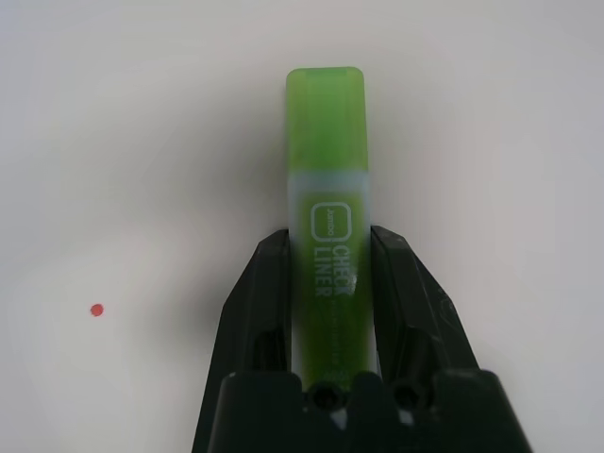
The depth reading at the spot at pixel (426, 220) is 12.1 centimetres.
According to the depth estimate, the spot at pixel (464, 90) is 12.0 centimetres from the camera.
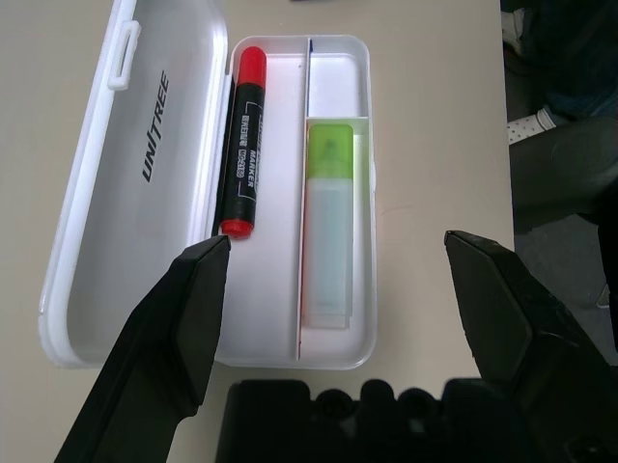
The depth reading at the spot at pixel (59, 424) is 17.8 centimetres.
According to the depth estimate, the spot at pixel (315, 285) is 19.1 centimetres from the camera.
